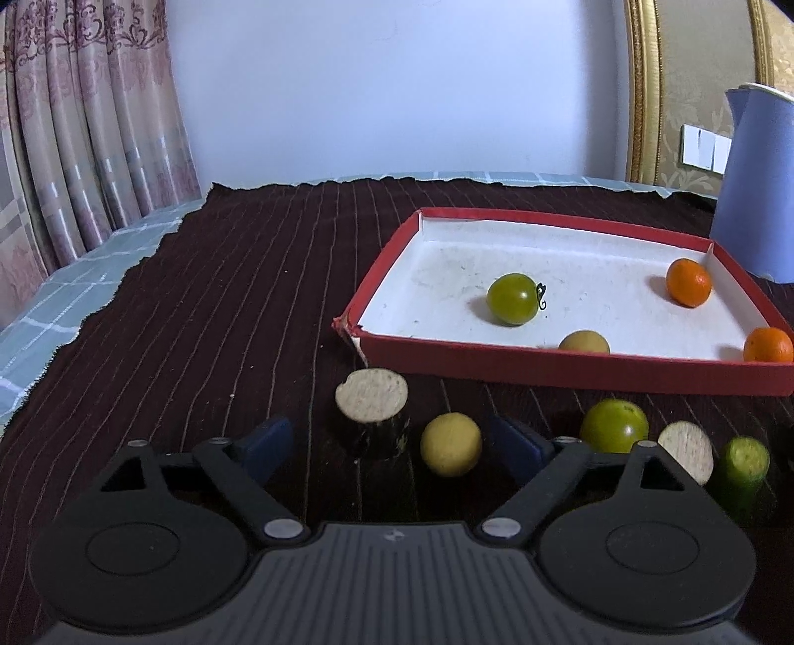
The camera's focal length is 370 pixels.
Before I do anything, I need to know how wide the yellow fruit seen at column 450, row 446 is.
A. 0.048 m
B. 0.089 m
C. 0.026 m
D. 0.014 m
C
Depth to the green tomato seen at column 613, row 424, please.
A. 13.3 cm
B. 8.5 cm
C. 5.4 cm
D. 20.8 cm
A
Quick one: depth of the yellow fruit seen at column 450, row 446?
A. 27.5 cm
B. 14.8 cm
B
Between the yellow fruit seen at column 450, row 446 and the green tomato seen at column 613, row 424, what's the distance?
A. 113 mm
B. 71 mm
B
